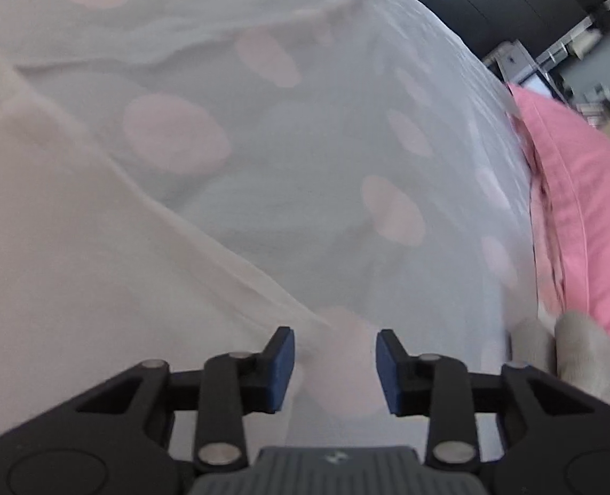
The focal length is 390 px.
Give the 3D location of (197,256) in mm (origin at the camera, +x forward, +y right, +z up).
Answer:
(203, -55, -5)

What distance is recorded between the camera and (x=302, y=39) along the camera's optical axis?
397 mm

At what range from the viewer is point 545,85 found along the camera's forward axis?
119.3cm

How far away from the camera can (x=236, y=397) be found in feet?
0.256

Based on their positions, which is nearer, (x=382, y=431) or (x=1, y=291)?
(x=1, y=291)

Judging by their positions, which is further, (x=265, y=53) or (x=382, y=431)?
(x=265, y=53)

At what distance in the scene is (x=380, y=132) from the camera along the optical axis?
0.392m

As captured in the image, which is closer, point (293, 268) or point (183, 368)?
point (183, 368)

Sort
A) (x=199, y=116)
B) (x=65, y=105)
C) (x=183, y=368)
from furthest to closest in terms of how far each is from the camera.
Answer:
1. (x=199, y=116)
2. (x=65, y=105)
3. (x=183, y=368)

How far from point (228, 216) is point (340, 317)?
0.089m

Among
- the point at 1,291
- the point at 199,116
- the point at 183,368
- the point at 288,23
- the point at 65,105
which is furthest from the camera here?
the point at 288,23

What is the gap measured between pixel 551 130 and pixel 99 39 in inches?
32.10

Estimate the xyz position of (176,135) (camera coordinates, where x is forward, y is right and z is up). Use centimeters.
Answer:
(23.2, -8.0, 6.8)

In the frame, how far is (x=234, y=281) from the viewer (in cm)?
20.8

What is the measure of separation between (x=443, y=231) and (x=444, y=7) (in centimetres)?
190.7

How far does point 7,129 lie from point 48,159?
0.032 m

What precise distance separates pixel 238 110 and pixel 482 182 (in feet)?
1.218

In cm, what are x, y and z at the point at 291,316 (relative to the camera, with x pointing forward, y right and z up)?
(22.0, -0.8, -3.8)

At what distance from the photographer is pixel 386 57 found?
1.733 feet

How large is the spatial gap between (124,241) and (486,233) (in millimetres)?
388

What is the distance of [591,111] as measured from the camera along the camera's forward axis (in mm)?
1284

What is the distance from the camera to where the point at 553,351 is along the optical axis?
0.306m

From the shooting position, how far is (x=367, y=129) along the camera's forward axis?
376 mm
